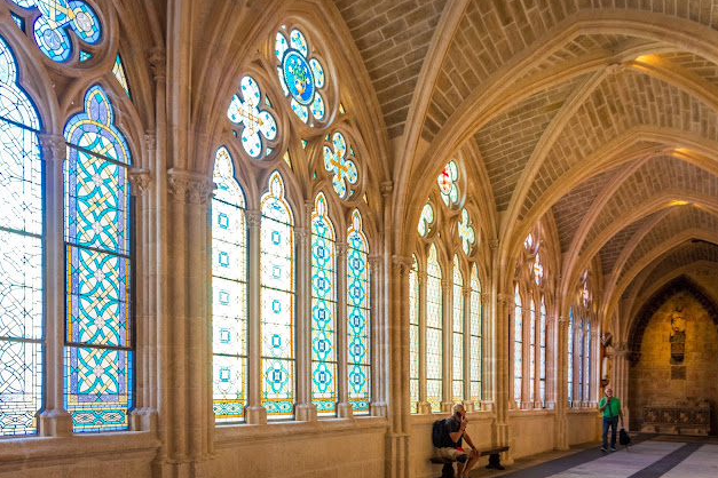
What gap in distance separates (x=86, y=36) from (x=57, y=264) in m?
2.05

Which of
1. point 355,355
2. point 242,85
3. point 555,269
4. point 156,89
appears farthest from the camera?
point 555,269

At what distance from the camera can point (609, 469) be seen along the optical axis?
12956mm

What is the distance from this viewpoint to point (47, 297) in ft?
19.5

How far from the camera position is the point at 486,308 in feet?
47.7

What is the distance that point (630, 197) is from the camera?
57.3ft

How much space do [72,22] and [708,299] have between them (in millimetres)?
24196

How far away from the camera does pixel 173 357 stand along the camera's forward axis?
22.6 feet

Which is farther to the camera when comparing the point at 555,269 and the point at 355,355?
the point at 555,269

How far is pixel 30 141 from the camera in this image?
6024 mm

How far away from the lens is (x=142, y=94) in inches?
274

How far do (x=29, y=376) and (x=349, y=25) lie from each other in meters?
6.40

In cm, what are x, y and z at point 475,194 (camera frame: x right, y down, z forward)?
(220, -83, 1411)

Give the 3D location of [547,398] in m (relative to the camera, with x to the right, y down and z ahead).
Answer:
(4.48, 3.79, 17.75)

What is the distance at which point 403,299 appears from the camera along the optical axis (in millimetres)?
11063

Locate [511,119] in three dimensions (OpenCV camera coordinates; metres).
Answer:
(2.70, -2.12, 13.28)

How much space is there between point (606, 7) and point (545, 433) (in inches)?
401

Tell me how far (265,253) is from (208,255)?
4.68 feet

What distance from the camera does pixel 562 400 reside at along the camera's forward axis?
18.0 metres

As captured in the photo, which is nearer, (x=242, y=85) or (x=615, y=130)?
(x=242, y=85)

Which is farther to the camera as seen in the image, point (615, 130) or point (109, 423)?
point (615, 130)

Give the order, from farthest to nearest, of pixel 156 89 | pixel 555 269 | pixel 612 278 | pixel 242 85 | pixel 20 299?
pixel 612 278 → pixel 555 269 → pixel 242 85 → pixel 156 89 → pixel 20 299

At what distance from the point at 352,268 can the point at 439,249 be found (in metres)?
2.94
